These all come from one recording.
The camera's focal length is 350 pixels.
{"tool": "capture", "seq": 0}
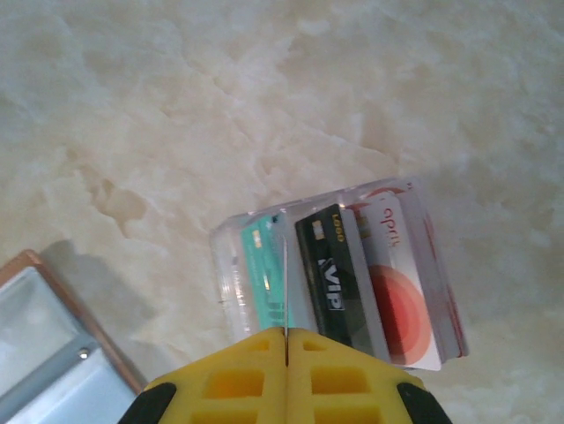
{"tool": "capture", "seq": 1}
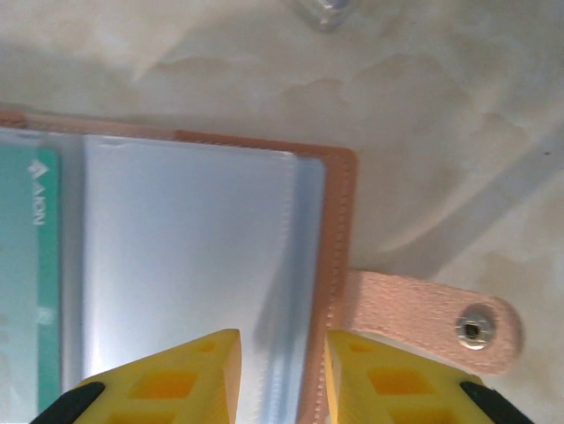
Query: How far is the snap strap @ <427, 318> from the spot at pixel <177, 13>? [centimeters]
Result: 12.1
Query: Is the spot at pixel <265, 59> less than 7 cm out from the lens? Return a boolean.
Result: false
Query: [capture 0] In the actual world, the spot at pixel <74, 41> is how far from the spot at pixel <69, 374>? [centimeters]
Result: 24.4
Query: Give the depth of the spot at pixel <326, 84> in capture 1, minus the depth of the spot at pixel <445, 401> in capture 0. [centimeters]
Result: -12.5
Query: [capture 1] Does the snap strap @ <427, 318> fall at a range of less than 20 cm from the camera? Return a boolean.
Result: true
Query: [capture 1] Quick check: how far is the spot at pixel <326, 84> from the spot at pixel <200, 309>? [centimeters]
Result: 8.2
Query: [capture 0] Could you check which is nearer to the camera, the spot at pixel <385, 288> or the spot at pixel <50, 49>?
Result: spot at pixel <385, 288>
